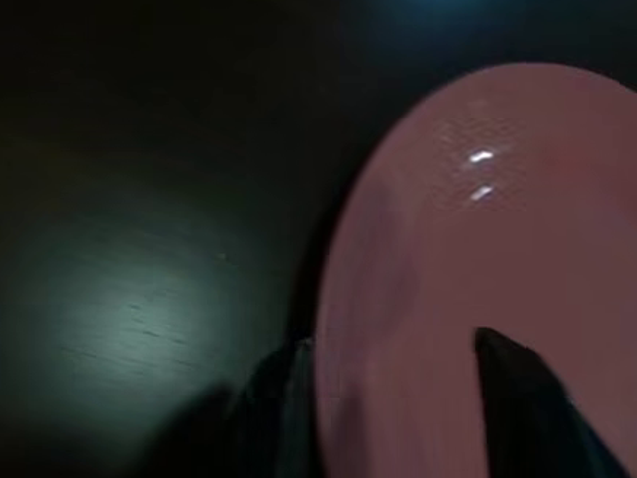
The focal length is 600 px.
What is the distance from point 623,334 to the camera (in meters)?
0.202

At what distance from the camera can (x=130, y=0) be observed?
0.539 ft

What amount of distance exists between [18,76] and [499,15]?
161 millimetres

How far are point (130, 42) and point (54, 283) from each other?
6.7 cm

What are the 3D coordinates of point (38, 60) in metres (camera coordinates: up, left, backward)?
(0.043, 0.068, -0.150)

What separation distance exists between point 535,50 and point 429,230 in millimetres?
97

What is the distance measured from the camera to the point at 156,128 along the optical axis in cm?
15.7

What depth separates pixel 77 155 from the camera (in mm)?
147

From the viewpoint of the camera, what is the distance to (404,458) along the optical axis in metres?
0.147

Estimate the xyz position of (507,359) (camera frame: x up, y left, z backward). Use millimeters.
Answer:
(-19, -30, -90)

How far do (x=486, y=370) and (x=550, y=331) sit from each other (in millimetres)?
104

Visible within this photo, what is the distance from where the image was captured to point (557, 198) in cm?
20.0

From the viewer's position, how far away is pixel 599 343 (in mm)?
196

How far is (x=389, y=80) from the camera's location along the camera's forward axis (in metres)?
0.190

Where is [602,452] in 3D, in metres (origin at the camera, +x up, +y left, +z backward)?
(-0.027, -0.036, -0.072)

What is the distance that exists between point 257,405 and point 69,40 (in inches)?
4.52

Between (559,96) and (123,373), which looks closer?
(123,373)

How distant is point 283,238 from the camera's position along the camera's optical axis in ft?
0.527

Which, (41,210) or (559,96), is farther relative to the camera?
(559,96)

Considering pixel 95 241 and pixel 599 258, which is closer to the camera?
pixel 95 241
